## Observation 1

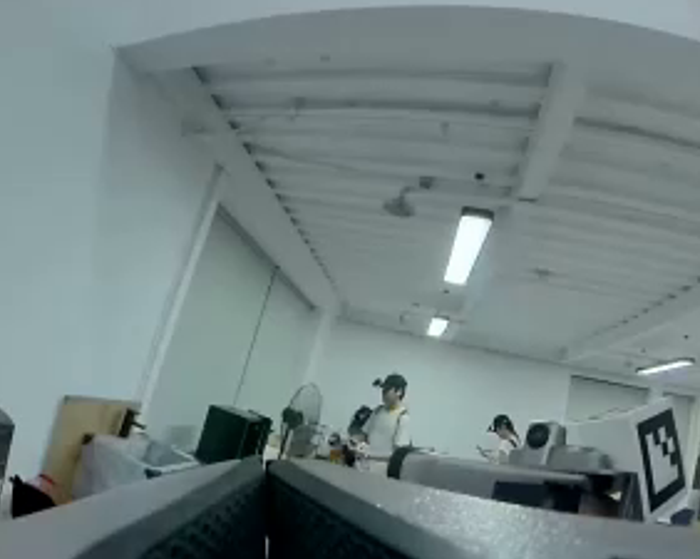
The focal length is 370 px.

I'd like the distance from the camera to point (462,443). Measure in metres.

Approx. 5.31 metres.

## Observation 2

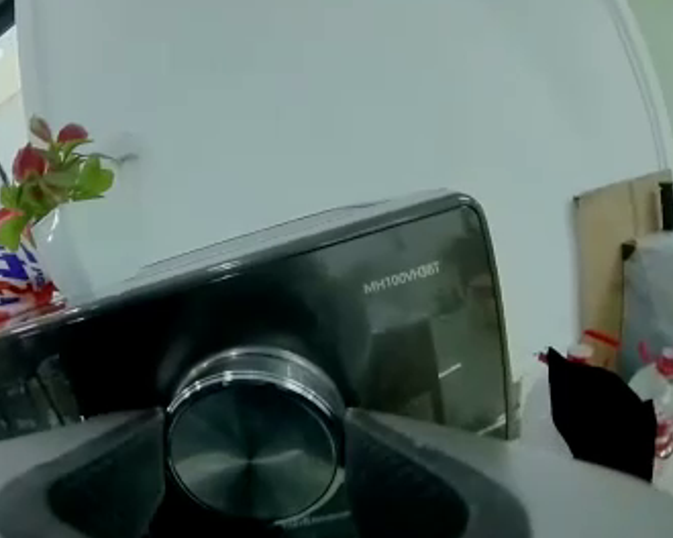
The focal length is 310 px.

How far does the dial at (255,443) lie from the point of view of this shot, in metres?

Approx. 0.09 metres.

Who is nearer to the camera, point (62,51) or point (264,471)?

Point (264,471).

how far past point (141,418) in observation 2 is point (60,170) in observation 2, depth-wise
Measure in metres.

Approx. 0.09 metres.

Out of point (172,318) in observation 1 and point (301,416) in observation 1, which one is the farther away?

Point (301,416) in observation 1.

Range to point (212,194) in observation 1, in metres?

Approx. 2.43 metres.

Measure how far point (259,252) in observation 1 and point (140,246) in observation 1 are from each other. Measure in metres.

Approx. 1.85 metres.

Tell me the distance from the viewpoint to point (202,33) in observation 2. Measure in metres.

Approx. 0.72 metres.

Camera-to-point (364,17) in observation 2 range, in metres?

Approx. 0.77 metres.

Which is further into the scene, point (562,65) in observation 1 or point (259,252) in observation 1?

Point (259,252) in observation 1.

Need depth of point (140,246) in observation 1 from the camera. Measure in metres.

Approx. 1.85 metres.

